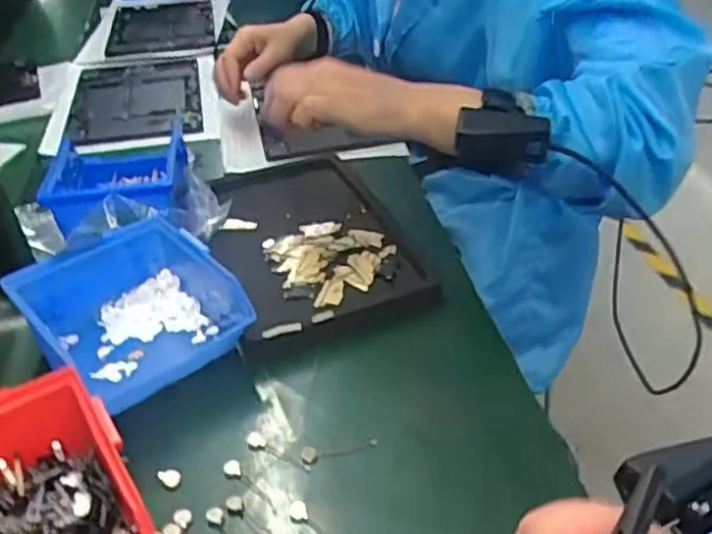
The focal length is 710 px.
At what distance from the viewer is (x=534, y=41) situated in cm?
57.5

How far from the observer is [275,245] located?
602mm

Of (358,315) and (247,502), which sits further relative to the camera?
(358,315)

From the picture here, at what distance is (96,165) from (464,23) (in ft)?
1.21

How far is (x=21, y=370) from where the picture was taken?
0.51 m

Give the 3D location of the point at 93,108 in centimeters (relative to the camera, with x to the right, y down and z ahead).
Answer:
(-31.0, -18.7, 85.8)

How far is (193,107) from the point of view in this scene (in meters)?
0.86

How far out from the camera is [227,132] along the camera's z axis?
79.7 centimetres

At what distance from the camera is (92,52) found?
1159mm

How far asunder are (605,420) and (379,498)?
0.93 metres

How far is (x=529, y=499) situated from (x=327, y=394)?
0.14 metres

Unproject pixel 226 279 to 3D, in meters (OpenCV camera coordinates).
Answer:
(-0.088, 0.008, 0.486)

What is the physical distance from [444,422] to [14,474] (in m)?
0.25

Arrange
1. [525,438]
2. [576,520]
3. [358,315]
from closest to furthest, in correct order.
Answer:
[576,520] → [525,438] → [358,315]

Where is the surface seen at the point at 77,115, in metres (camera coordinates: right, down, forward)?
(-0.323, -0.176, 0.846)

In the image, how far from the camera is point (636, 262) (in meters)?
1.44

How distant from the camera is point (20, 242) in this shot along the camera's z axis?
580 mm

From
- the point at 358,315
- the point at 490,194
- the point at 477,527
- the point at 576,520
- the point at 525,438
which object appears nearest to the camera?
the point at 576,520

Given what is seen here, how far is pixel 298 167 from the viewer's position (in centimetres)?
69.8

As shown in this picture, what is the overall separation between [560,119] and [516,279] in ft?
0.96

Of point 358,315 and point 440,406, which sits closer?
point 440,406

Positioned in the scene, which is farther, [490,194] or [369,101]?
[490,194]

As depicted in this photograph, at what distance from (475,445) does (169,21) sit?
2.884 ft
